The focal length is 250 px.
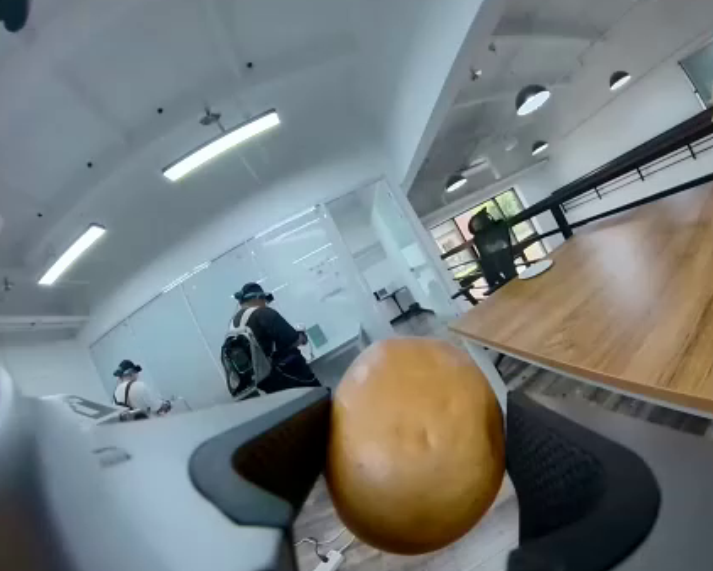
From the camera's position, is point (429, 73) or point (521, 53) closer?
point (429, 73)

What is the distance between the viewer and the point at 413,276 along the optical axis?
447.9 centimetres

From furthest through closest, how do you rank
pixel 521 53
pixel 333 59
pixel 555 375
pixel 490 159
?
pixel 490 159 → pixel 521 53 → pixel 333 59 → pixel 555 375

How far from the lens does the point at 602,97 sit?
2.89 m

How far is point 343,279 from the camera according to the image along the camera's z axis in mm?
3280

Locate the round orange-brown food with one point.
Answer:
(414, 446)

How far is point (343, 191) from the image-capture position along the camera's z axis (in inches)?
130.88

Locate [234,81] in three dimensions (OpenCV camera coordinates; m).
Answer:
(-1.374, -2.038, 2.186)

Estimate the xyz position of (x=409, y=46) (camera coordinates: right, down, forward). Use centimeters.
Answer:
(33.2, -197.1, 159.3)

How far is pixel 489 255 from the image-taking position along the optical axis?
1854 millimetres

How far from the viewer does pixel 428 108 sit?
185.5cm

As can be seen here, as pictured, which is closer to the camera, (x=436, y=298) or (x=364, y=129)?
(x=364, y=129)

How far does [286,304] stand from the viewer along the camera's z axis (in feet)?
10.77

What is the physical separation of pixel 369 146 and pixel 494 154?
3.61 m

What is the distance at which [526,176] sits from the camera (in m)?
5.46

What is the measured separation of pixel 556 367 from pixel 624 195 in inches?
271.04

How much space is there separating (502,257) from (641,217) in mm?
1120

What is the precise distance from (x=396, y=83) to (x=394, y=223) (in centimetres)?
204.5
